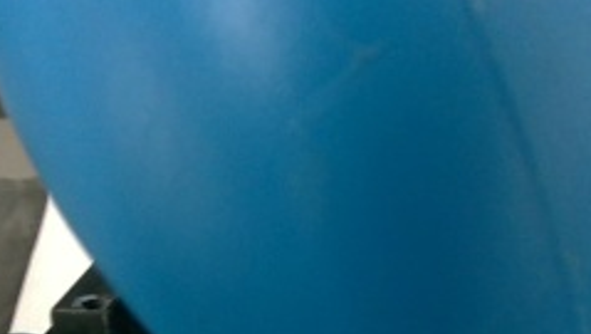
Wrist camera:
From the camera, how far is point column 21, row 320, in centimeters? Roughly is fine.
Point column 21, row 320 sits about 21 cm away.
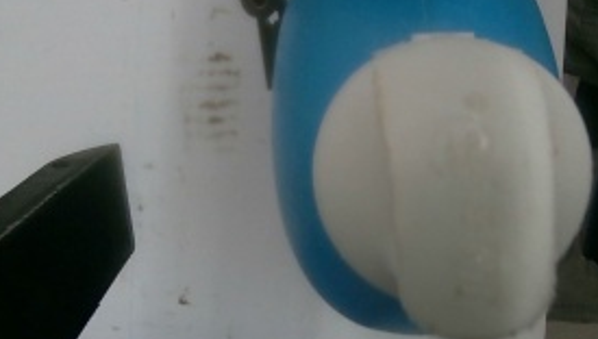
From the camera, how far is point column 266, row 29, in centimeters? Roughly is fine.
Point column 266, row 29 sits about 11 cm away.
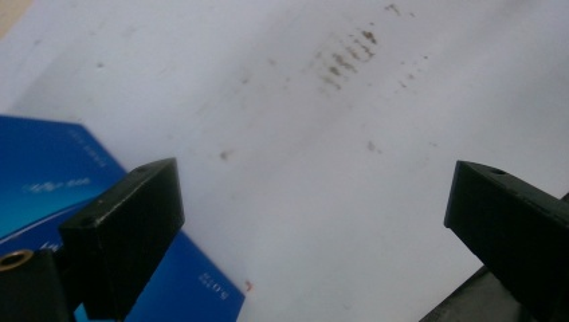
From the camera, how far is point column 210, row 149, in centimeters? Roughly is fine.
Point column 210, row 149 sits about 29 cm away.
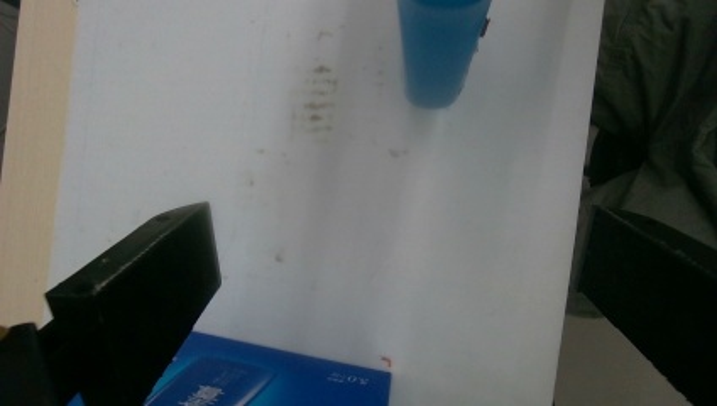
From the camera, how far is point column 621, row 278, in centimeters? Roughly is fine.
Point column 621, row 278 sits about 8 cm away.
